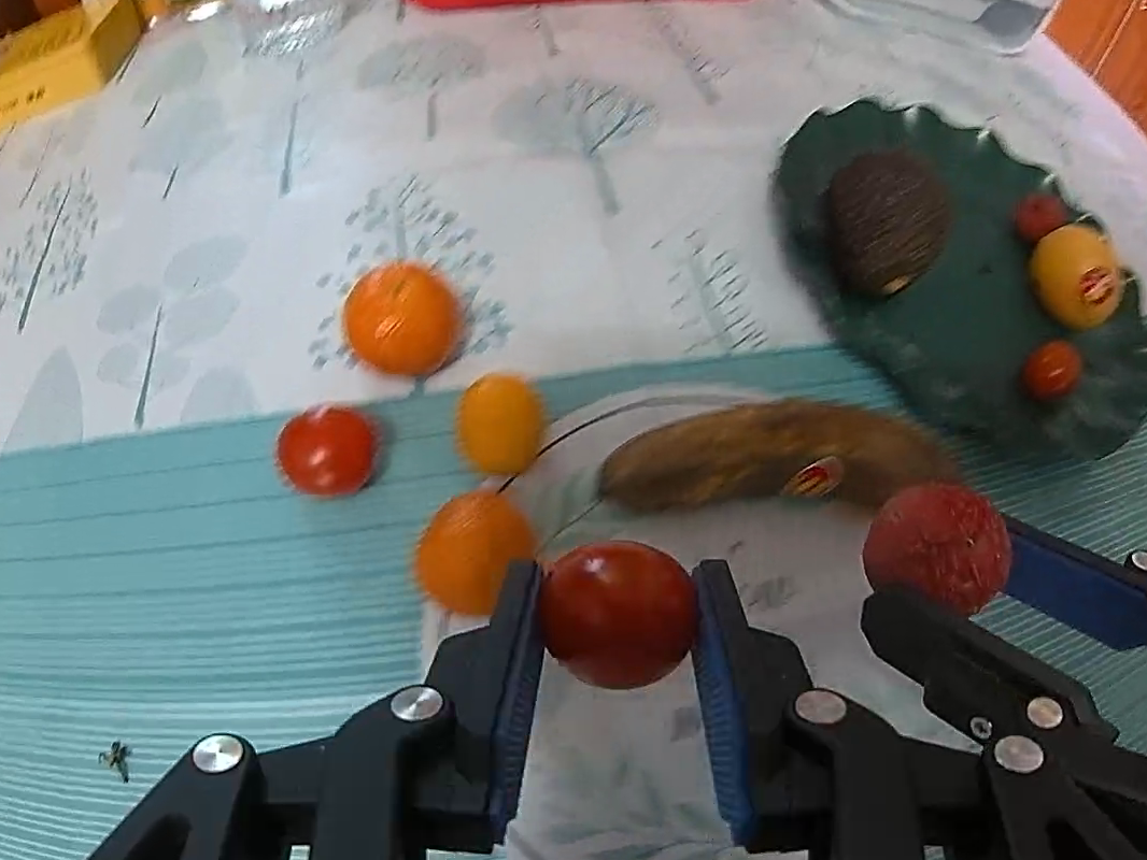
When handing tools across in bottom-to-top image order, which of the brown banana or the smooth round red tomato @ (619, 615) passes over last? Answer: the brown banana
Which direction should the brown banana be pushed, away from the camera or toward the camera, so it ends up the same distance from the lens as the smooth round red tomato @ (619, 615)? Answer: toward the camera
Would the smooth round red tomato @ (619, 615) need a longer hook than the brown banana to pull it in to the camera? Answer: no
